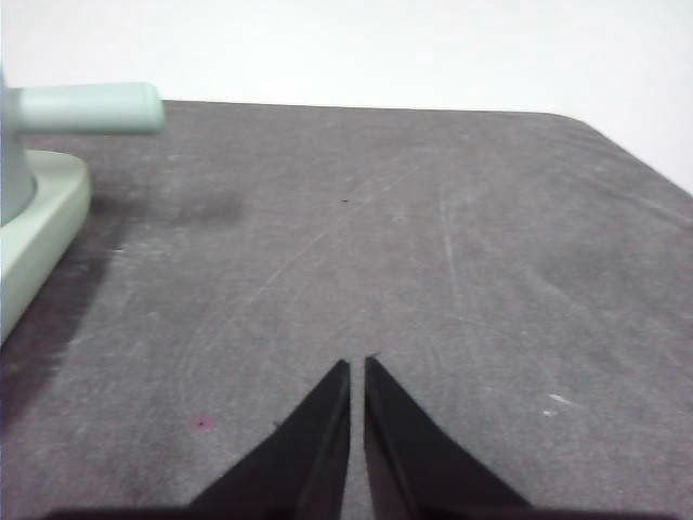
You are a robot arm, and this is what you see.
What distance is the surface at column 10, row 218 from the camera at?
about 11.0 inches
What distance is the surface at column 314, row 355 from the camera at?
about 11.3 inches
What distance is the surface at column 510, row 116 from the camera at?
about 28.0 inches
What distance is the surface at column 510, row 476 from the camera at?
about 9.1 inches
